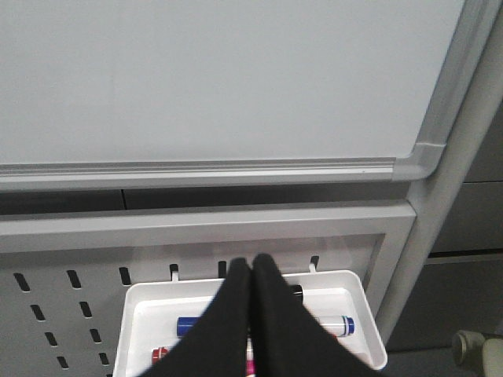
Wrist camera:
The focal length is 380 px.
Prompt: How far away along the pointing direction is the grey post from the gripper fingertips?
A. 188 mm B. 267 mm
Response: A

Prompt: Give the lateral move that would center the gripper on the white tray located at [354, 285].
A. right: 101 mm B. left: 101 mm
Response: A

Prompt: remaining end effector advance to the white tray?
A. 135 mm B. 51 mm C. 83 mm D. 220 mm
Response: D

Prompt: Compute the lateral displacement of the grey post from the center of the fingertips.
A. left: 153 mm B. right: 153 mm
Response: B

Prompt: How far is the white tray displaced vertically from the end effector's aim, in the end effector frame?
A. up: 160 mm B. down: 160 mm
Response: B

